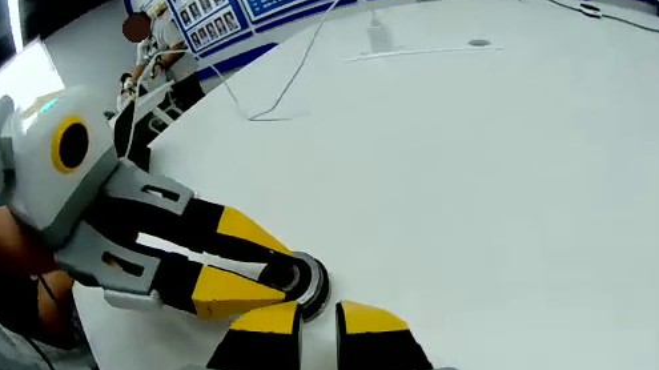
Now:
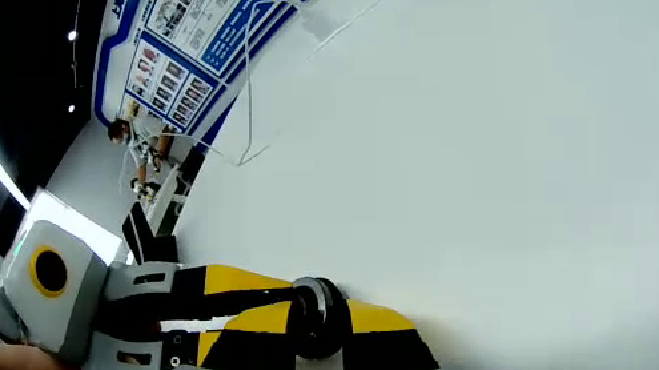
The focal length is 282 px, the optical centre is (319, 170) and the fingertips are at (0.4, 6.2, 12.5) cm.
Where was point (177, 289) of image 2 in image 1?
[187, 215]
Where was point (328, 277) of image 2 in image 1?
[324, 263]
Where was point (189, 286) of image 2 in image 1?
[201, 217]
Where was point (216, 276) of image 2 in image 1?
[232, 219]
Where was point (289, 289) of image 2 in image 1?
[289, 257]
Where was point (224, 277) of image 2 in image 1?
[239, 224]
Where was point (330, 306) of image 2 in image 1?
[321, 286]
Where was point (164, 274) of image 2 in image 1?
[178, 196]
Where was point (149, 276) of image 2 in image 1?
[161, 190]
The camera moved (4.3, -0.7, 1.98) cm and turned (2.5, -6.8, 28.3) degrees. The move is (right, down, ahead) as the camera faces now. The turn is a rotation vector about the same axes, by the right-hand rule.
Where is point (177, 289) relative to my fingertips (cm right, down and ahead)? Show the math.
Same point in image 1: (187, 215)
Lens distortion: too large to triangulate
Estimated depth ≈ 13.1 cm
Right of the camera ≈ -7.8 cm
Down from the camera ≈ 6.5 cm
Offset = (right, down, depth) − fingertips = (-7.8, 6.5, 13.1) − (0.4, 6.2, 12.5) = (-8.2, 0.3, 0.6) cm
Would the fingertips close on that exact spot? no
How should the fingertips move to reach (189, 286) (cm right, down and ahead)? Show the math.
Same point in image 1: (201, 217)
Lens distortion: too large to triangulate
Estimated depth ≈ 13.2 cm
Right of the camera ≈ -7.0 cm
Down from the camera ≈ 6.3 cm
Offset = (right, down, depth) − fingertips = (-7.0, 6.3, 13.2) − (0.4, 6.2, 12.5) = (-7.4, 0.1, 0.7) cm
Would the fingertips close on that exact spot? no
